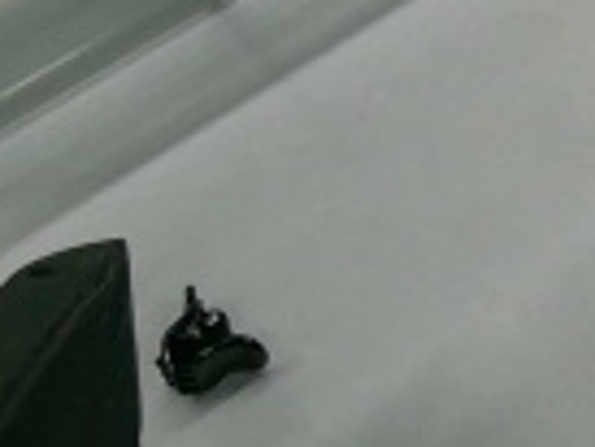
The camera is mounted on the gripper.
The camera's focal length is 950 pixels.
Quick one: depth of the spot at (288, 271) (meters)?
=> 0.149 m.
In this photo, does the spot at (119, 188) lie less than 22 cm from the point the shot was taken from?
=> yep
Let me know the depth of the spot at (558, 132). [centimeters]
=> About 15.5 cm.
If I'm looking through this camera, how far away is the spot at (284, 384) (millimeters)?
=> The camera is 140 mm from the spot at (284, 384).
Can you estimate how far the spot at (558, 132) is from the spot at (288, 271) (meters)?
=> Estimated: 0.051 m.
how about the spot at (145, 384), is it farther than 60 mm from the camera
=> yep
